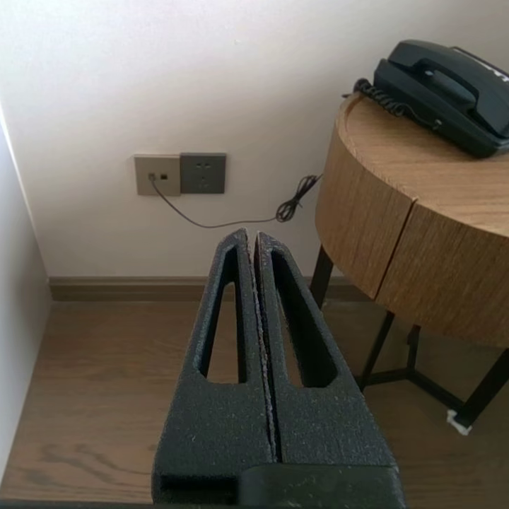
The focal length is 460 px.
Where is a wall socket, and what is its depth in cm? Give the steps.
Position in the image: (152, 165)
Edges: (136, 175), (179, 175)
Size in pixels = 179 − 136 = 43 px
Real size ≈ 8.8 cm
Distance from the camera = focal length × real size ÷ size in pixels = 460 × 8.8 ÷ 43 = 94.1 cm
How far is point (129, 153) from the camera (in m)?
0.89
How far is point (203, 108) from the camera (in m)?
0.83
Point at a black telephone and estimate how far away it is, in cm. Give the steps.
Position in the image: (494, 112)
Edges: (451, 140), (481, 60)
Size in pixels = √((481 − 451)² + (140 − 60)²) = 85 px
Real size ≈ 10.3 cm
Distance from the camera = focal length × real size ÷ size in pixels = 460 × 10.3 ÷ 85 = 55.7 cm
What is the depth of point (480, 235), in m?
0.45
